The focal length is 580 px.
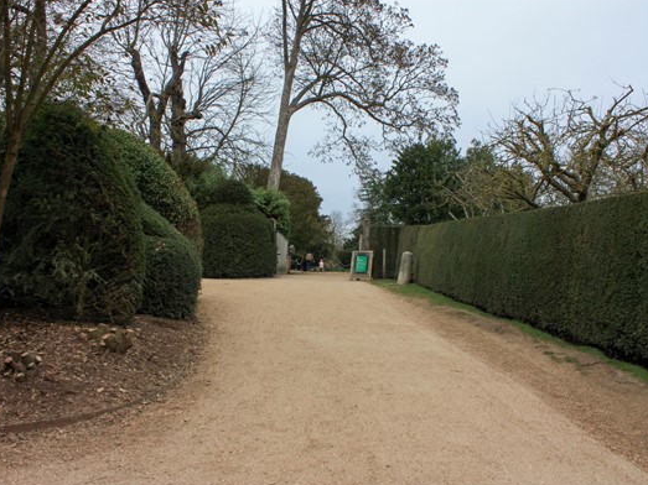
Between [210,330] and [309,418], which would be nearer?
[309,418]

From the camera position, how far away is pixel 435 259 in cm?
1648

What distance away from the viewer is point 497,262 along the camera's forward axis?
1129 centimetres

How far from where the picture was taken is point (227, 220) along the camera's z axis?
19.8 meters

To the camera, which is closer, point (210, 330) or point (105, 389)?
point (105, 389)

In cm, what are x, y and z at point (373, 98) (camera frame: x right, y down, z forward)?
(228, -663, 2658)

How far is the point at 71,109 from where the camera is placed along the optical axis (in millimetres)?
6978

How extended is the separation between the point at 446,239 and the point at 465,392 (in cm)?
1020

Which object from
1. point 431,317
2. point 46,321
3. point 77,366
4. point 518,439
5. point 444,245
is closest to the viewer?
point 518,439

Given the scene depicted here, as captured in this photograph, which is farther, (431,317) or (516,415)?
(431,317)

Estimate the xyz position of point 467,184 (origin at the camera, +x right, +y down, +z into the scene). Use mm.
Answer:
(4815, -1930, 19411)

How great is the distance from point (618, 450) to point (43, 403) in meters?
4.55

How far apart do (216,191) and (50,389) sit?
16.8 metres

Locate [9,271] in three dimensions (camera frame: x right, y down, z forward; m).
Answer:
(-3.62, 0.34, 6.62)

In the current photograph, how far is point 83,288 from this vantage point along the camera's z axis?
670 cm

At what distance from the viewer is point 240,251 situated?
65.2 ft

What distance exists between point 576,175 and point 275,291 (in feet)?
24.7

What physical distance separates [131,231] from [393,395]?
373 centimetres

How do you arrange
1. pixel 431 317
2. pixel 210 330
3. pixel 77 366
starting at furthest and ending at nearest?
pixel 431 317, pixel 210 330, pixel 77 366

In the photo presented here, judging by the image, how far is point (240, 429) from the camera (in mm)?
4557

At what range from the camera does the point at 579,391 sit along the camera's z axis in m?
6.28

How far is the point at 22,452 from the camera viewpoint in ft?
12.7

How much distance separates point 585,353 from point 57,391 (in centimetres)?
632
